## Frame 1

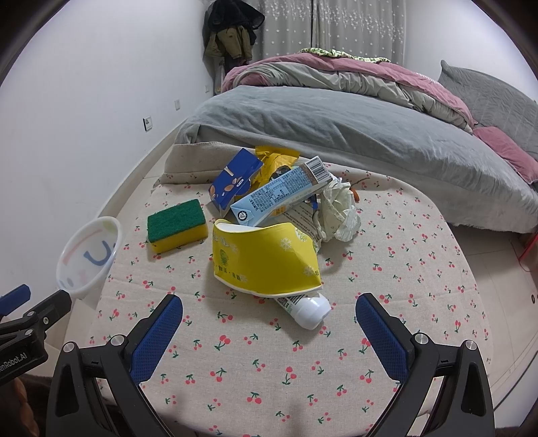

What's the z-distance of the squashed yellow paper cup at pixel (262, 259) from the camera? 182mm
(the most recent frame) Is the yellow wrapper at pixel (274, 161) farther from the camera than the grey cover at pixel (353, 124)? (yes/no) no
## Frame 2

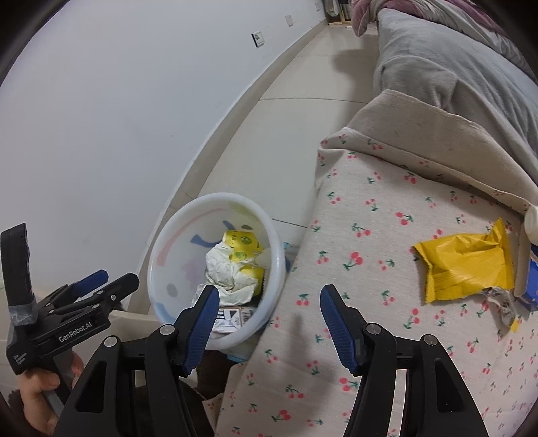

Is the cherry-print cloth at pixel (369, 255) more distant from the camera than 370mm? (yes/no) no
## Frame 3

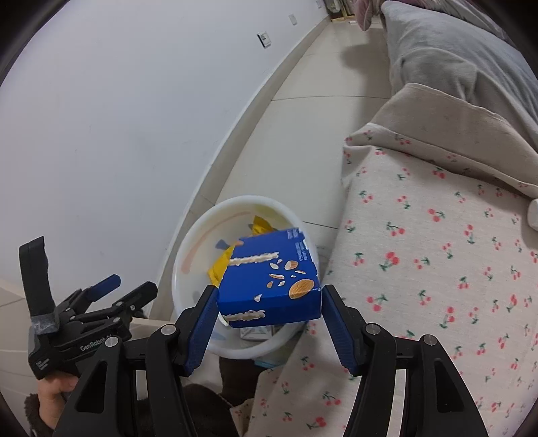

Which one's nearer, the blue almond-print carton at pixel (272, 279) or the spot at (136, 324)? the blue almond-print carton at pixel (272, 279)
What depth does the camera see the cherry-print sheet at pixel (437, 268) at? 130mm
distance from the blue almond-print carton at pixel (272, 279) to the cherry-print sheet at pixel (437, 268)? 138mm
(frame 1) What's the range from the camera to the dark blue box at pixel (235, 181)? 295mm
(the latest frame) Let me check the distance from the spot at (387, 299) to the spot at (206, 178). 648mm
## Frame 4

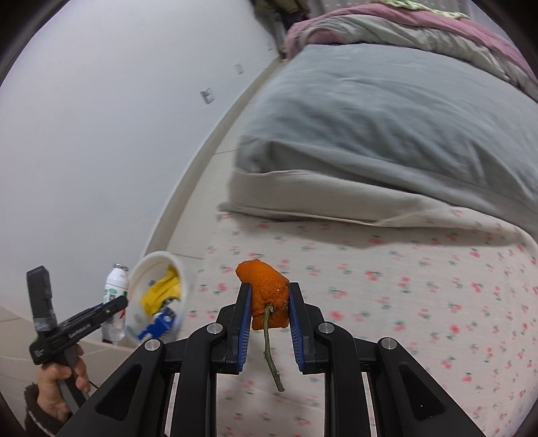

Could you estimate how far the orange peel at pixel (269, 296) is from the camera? 102mm
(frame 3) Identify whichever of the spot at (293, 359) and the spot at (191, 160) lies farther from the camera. the spot at (191, 160)
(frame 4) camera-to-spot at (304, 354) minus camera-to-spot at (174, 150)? -741mm
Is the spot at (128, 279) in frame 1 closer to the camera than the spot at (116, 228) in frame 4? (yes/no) yes
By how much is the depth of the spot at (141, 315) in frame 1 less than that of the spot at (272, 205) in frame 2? 388mm
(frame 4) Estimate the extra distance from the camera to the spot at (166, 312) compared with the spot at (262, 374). 67mm
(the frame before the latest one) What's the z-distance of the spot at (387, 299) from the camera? 142mm
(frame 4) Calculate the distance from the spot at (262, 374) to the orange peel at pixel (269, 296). 159mm
